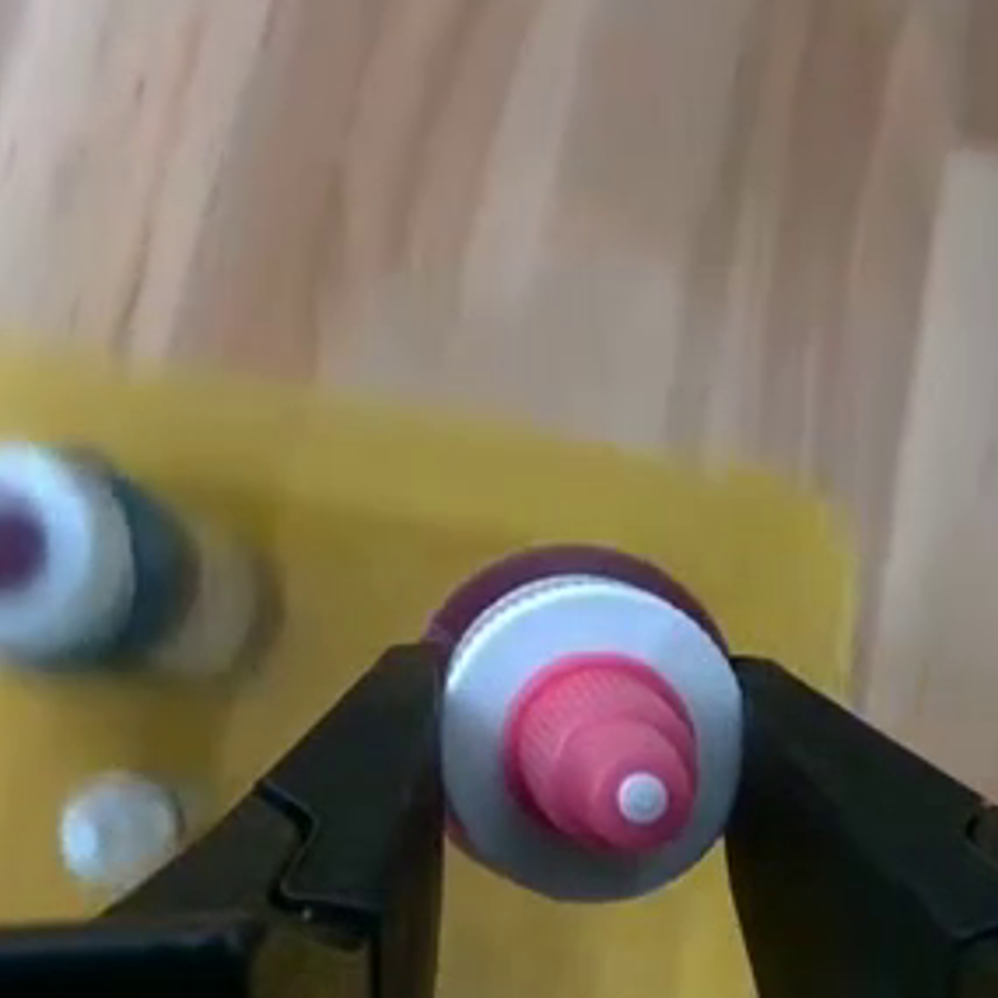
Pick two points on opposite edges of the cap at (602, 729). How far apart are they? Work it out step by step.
True size ≈ 1.6 cm
Endpoints: (602, 656), (602, 849)
Size in pixels = 849 - 656 = 193 px
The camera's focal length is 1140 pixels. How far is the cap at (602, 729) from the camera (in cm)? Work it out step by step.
Distance = focal length · true size / size in pixels = 1140 · 1.6 / 193 = 9.5 cm
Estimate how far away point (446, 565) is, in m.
0.25
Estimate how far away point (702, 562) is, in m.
0.25
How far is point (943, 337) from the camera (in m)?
0.25
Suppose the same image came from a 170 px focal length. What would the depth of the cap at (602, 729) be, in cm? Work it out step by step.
Distance = focal length · true size / size in pixels = 170 · 1.6 / 193 = 1.4 cm
